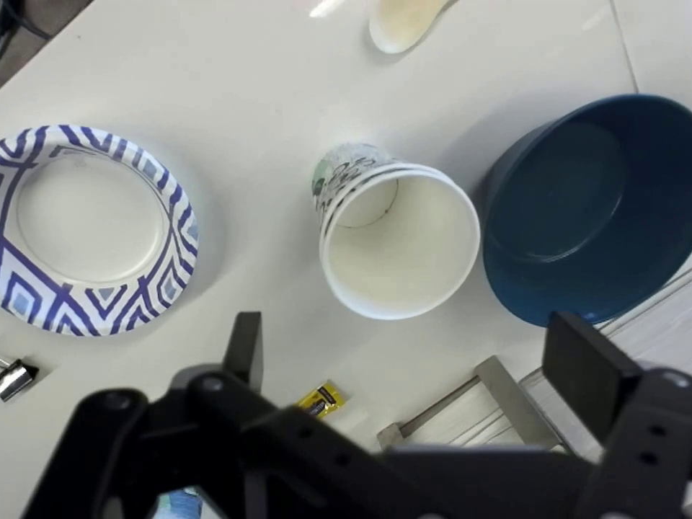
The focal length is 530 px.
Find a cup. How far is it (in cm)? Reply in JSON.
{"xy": [395, 211], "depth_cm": 40.3}
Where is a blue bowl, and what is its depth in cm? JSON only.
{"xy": [603, 182], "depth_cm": 43.4}
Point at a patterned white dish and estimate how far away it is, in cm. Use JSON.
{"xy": [71, 300], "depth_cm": 38.5}
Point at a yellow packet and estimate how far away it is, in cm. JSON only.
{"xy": [324, 401], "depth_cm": 48.5}
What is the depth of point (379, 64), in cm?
36.3
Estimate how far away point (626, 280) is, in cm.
42.9
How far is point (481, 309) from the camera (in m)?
0.48
